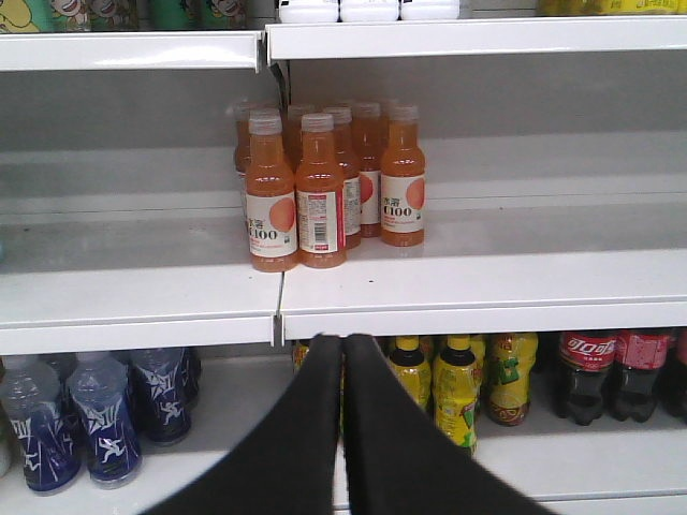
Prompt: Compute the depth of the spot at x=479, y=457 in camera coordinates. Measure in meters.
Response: Somewhere near 0.780m.

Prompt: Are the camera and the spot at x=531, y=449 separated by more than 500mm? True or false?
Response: True

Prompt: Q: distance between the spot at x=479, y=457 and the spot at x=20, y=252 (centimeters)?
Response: The distance is about 72.6cm.

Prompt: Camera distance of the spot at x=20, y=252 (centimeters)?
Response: Around 77.0cm.

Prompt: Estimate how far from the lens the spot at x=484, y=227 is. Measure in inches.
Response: 32.5in, roughly.

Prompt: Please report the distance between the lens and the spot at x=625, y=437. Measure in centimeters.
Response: It's 81.2cm away.

